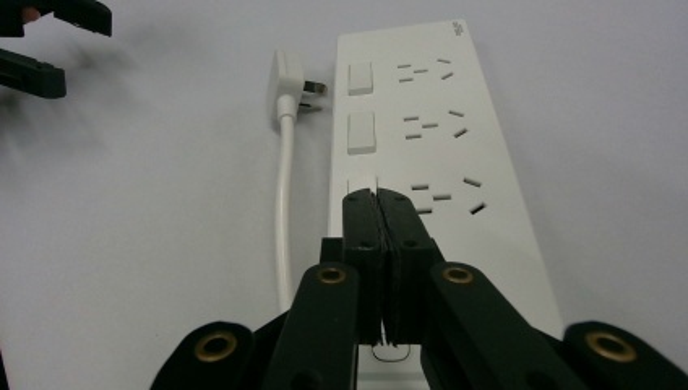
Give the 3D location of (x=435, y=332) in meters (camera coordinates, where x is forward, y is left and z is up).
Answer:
(0.070, -0.018, -0.027)

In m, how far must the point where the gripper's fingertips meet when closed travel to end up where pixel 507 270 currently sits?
0.06

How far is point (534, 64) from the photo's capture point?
0.765 ft

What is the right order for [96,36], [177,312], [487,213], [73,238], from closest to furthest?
[487,213]
[177,312]
[73,238]
[96,36]

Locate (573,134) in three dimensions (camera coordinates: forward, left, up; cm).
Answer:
(19.7, -13.0, 3.4)

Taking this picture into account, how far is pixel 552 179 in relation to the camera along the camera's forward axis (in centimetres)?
18.3

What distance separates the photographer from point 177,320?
0.17m

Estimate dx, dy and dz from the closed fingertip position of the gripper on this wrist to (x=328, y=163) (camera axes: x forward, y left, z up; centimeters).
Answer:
(9.9, 1.8, 2.5)

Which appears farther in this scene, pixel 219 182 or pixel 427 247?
pixel 219 182

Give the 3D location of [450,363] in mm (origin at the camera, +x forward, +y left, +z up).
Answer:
(65, -20, -31)

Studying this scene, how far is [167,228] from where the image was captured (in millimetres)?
203

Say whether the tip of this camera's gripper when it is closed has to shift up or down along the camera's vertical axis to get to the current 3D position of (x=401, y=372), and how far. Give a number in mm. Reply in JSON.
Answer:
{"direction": "down", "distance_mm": 55}

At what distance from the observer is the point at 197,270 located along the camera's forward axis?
185 millimetres

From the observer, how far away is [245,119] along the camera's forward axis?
24.5 cm

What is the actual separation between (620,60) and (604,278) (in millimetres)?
155

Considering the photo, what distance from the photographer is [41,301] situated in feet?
0.62

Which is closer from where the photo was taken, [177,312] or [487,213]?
[487,213]

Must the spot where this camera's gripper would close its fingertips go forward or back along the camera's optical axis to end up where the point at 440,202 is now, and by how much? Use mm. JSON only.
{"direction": "forward", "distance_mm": 45}

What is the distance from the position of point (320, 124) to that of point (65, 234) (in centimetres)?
17.0

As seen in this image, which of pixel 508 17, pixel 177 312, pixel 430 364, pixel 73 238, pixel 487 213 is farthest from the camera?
pixel 508 17

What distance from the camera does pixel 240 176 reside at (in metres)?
0.22

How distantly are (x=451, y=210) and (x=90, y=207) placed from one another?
0.717ft

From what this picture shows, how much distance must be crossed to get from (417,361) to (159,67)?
305mm

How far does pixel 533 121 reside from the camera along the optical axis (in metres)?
0.21

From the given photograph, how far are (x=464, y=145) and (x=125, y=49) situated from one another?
325mm

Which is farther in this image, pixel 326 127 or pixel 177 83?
pixel 177 83

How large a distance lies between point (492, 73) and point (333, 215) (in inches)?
6.09
